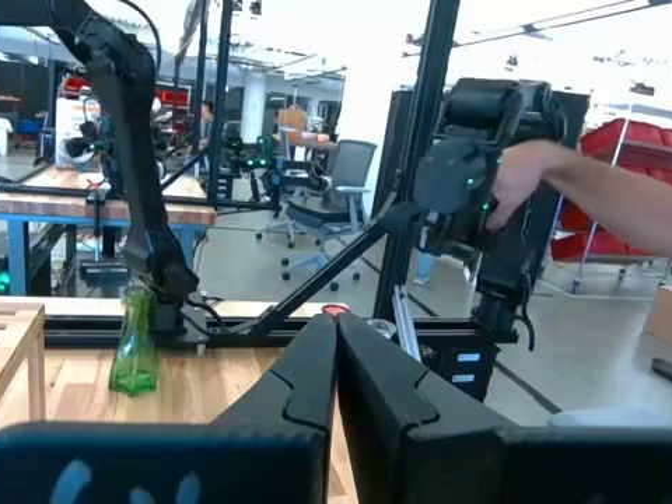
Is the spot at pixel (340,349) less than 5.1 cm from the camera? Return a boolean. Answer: False
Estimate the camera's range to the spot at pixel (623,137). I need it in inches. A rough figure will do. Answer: 154 in.
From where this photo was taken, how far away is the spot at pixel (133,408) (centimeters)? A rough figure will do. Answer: 52 cm.
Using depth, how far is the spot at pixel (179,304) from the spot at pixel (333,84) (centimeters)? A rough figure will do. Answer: 449 cm.
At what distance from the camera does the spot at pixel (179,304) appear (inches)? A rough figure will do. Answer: 26 in.
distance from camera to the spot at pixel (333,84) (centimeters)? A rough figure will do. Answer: 476 cm.
